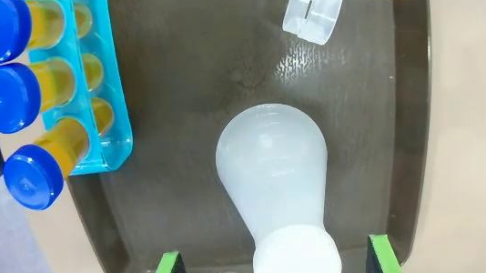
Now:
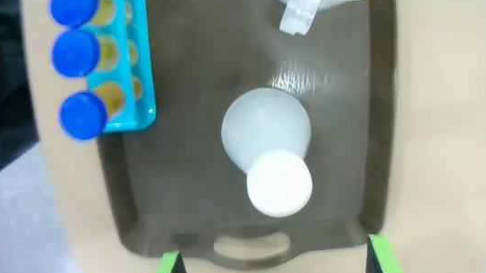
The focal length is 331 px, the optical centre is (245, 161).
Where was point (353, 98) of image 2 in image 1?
[376, 108]
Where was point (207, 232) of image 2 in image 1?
[210, 269]
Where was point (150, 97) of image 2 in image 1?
[125, 124]
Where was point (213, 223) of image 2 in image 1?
[215, 257]
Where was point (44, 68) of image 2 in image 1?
hidden
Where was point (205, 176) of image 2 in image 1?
[201, 209]
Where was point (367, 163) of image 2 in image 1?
[392, 181]
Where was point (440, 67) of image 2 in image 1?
[475, 64]
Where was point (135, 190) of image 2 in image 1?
[121, 227]
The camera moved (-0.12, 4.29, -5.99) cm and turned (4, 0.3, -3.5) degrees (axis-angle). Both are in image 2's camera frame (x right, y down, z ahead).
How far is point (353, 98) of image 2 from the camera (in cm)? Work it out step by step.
Same point in image 1: (376, 108)
Lens distortion: too large to triangulate
Depth ≈ 31.0 cm
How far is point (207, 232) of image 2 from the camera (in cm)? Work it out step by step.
Same point in image 1: (210, 269)
Lens distortion: small
With the camera's turn undone = (210, 269) rotated by (-4, -0.3, 3.5) degrees = (200, 293)
Shift in y = 293 - 232 = 61 px
Pixels from centre = 293 - 161 = 132 px
Depth = (focal length * move down - pixels from centre * move ahead) / shift = (331 * 4.29 - 132 * (-5.99)) / 61 = (1419.99 - (-790.68)) / 61 = 2210.67 / 61 = 36.2 cm
